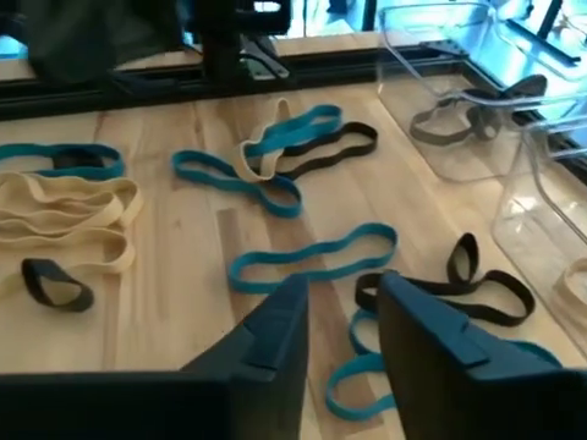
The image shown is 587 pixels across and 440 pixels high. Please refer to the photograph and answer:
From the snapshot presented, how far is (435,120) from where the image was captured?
45.8 centimetres

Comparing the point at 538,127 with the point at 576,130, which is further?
the point at 576,130

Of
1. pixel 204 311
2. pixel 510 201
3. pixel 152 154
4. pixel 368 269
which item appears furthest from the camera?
pixel 152 154

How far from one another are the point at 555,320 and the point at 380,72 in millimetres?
377

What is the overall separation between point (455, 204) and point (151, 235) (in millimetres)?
307

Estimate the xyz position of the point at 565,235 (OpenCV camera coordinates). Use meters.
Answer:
(0.268, 0.015, 0.378)

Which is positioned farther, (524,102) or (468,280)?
(524,102)

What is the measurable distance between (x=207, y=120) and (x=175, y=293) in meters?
0.265

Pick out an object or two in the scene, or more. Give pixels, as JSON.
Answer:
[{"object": "blue band", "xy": [314, 259]}]

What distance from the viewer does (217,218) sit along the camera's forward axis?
0.393m

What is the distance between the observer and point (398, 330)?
0.273 feet

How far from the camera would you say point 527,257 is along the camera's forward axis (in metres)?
0.359

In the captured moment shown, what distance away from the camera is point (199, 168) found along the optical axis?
44.5cm

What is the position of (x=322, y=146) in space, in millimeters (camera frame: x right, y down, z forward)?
(35, -89, 476)

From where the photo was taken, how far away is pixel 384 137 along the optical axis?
1.615 ft

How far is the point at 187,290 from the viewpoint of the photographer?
0.335 metres

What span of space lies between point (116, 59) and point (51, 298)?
0.222 m

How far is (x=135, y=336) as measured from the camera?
30.6cm
